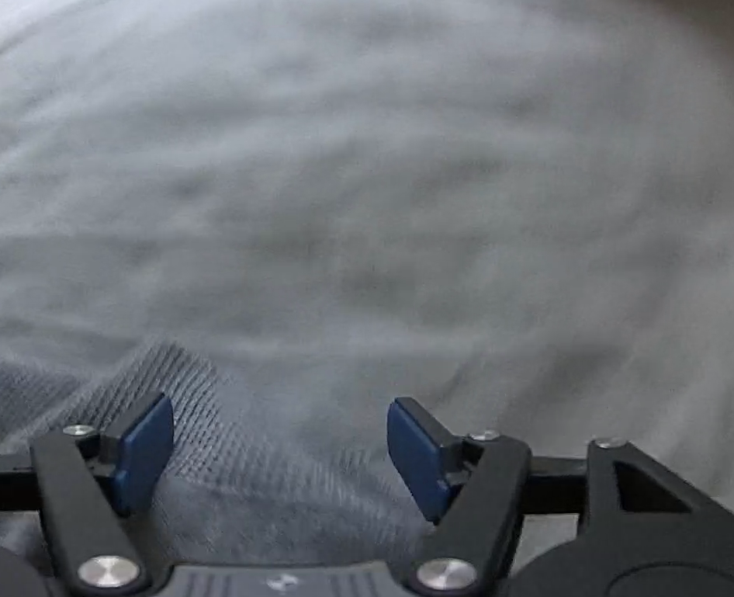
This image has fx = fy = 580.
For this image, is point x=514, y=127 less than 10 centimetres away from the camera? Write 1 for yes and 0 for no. 0
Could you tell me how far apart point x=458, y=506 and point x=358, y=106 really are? Straight line: 27.5 centimetres.
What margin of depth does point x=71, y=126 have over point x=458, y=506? By about 25.5 centimetres.
